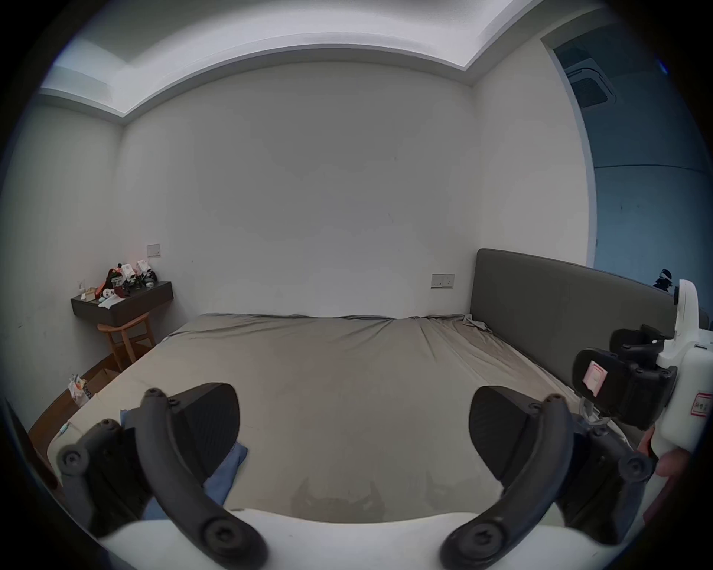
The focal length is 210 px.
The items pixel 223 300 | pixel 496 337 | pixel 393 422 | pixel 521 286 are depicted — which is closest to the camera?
pixel 393 422

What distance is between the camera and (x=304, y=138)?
1.084 metres

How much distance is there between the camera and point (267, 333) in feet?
3.630

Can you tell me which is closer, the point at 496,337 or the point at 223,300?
the point at 496,337

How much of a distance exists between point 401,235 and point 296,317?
86.7cm

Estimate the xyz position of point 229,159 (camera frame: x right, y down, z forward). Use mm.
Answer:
(-835, -834, 1057)

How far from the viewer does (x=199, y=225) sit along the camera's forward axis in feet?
3.752

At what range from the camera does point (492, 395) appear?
70 mm

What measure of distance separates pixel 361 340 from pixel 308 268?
1.801 feet

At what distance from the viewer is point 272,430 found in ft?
1.621

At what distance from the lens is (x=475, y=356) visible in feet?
2.949

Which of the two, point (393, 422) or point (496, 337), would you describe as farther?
point (496, 337)

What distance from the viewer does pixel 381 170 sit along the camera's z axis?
1.181 m

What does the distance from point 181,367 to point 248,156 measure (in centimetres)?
125.8

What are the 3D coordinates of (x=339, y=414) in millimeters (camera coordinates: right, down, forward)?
(-54, 408, 590)

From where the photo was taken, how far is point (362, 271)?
1.329 meters

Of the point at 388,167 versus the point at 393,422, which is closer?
the point at 393,422

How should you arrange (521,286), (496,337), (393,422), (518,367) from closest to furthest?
(393,422), (518,367), (521,286), (496,337)

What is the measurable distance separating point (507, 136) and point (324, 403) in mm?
1725

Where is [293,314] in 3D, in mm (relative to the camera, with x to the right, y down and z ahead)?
(-424, 193, 1360)

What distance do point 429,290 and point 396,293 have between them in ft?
0.795

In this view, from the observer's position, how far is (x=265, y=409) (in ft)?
1.876

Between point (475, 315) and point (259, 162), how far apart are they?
1.780 m
